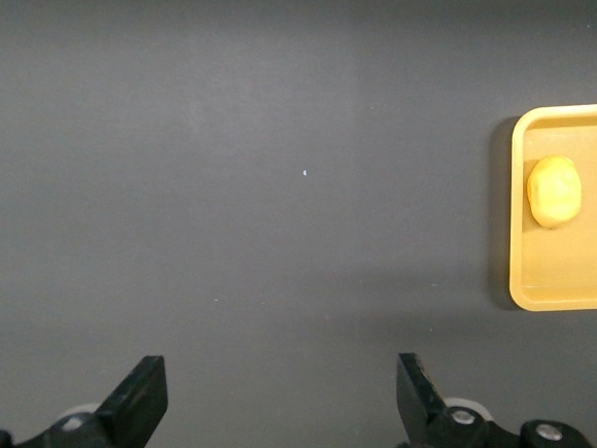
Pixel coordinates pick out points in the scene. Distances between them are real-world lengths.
What is the distance between the spot at column 563, row 62 and the spot at column 296, row 55, measured point to point?
Answer:
34.3cm.
Estimate depth: the spot at column 527, row 369.
Answer:
55.7cm.
the depth at the spot at column 278, row 154?
Answer:
53.9cm.
